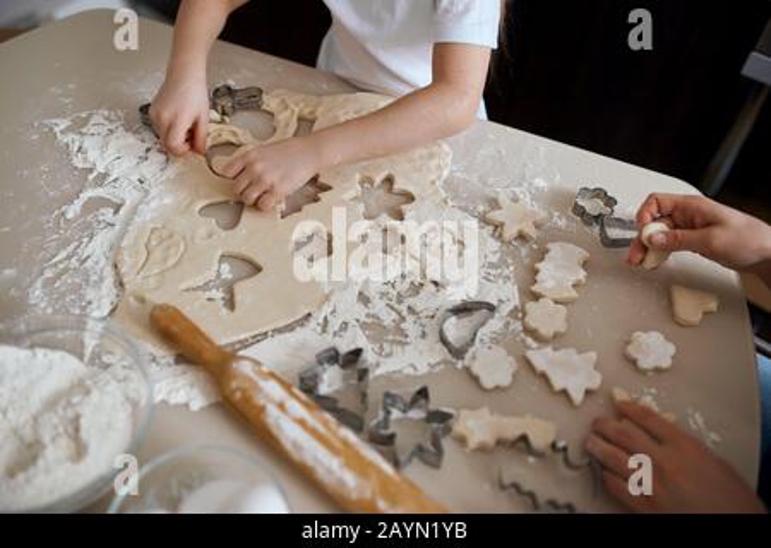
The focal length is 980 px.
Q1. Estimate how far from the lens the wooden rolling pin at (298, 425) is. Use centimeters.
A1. 85.1 centimeters

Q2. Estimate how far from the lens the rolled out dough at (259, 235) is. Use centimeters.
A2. 105.9 centimeters

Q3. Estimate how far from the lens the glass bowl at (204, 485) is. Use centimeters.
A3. 81.9 centimeters

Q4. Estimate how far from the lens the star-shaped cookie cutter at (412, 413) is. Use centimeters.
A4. 90.6 centimeters

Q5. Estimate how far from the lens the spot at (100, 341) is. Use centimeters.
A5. 93.7 centimeters

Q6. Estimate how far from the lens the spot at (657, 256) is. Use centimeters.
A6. 103.1 centimeters

